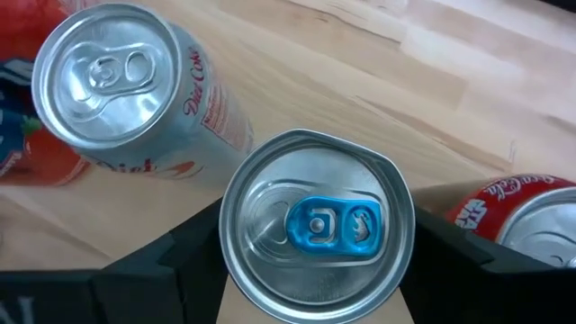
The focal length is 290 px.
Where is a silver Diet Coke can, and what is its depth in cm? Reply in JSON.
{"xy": [118, 81], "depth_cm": 9.8}
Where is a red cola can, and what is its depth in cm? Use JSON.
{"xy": [527, 211], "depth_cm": 8.7}
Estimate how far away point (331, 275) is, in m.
0.076
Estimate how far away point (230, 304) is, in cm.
34.3
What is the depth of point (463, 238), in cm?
7.0
